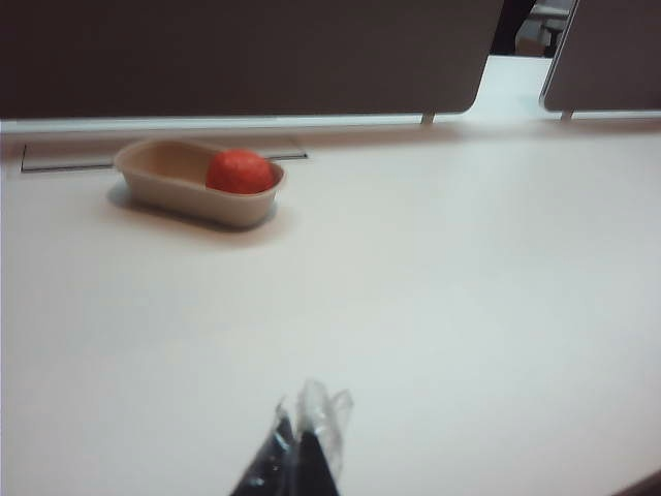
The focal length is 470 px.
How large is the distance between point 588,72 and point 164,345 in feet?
3.512

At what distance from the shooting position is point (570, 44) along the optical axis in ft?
3.215

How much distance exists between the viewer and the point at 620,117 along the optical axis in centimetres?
117.3

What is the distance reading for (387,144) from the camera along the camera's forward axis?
2.643ft

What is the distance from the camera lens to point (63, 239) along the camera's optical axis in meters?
0.459

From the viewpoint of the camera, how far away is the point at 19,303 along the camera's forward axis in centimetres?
37.7

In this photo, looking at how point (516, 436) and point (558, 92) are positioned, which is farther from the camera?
point (558, 92)

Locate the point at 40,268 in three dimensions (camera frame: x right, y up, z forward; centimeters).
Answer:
(-26.4, -1.7, 41.7)

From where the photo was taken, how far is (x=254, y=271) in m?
0.452

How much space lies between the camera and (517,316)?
1.455 ft

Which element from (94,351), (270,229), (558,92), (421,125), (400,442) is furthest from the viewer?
(558,92)

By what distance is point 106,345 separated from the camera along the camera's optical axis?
1.152ft

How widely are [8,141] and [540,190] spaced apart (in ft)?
2.476

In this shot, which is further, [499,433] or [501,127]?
[501,127]

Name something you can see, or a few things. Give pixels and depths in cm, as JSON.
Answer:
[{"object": "lunchbox", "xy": [155, 178], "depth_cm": 49.1}, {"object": "orange", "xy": [240, 172], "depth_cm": 49.6}]

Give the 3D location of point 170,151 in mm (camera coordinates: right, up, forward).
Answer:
(-207, 121, 579)

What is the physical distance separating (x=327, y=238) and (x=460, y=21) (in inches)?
20.90

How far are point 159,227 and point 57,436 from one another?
25.2cm
